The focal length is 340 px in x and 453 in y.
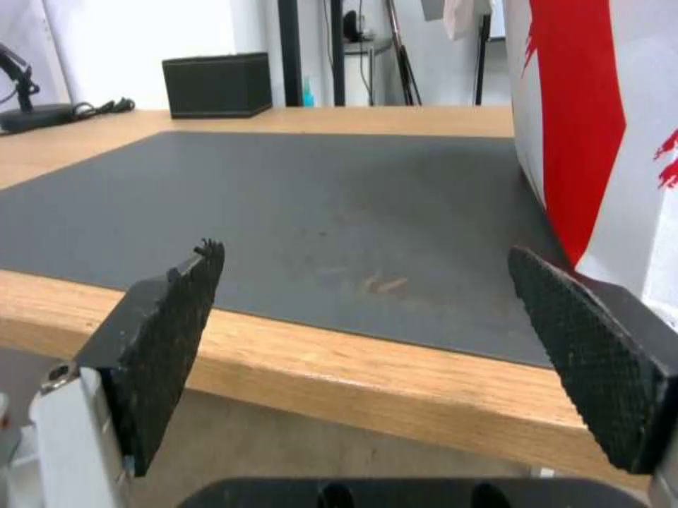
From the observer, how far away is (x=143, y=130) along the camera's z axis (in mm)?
705

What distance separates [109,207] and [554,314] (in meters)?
0.428

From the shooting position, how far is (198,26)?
2.692 feet

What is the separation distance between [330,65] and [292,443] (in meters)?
1.206

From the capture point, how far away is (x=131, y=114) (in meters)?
0.875

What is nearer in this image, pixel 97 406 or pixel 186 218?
pixel 97 406

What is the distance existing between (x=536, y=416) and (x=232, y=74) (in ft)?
2.344

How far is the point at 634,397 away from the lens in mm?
74

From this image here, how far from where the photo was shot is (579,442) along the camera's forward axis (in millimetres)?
163

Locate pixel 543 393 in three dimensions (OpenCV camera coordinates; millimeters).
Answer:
(103, 54, 172)

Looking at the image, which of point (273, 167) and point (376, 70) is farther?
point (376, 70)

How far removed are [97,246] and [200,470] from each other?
0.985 meters

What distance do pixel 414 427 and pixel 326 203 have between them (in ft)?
0.670

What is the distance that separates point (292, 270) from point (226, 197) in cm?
15.7

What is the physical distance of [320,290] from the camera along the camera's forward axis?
24.0cm

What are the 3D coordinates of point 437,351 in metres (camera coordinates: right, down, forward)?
(0.056, 0.043, 0.195)

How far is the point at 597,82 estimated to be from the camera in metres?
0.167

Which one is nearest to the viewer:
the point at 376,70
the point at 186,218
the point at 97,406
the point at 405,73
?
the point at 97,406

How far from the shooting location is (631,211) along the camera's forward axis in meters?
0.162

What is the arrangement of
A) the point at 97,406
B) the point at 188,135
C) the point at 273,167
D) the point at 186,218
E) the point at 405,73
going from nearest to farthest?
the point at 97,406
the point at 186,218
the point at 273,167
the point at 188,135
the point at 405,73

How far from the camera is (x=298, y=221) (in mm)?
322

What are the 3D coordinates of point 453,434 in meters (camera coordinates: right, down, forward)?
(0.060, 0.073, 0.181)

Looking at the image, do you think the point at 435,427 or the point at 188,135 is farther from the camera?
the point at 188,135
